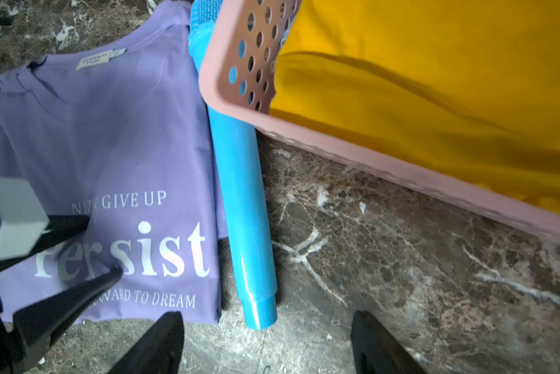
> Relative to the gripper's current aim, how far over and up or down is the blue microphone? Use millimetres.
left: 21, up: 37
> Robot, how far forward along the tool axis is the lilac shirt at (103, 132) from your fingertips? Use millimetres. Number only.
161
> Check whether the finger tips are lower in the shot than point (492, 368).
no
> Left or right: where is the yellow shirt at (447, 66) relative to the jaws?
right
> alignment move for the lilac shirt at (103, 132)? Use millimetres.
left: 156, up: 28
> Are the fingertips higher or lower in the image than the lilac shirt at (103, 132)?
lower
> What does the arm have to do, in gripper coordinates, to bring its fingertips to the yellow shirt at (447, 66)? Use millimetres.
right: 110, up: 84, forward: 97
